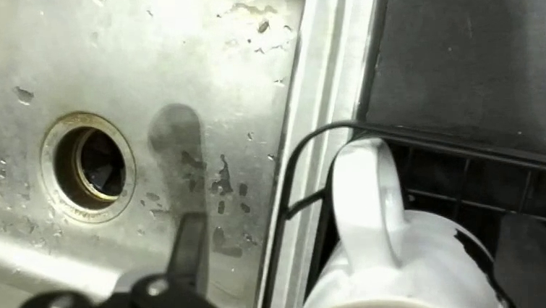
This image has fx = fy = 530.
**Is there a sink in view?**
yes

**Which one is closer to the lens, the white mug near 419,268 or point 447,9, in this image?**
The white mug near 419,268 is nearer.

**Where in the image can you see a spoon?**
I don't see the spoon anywhere in the frame.

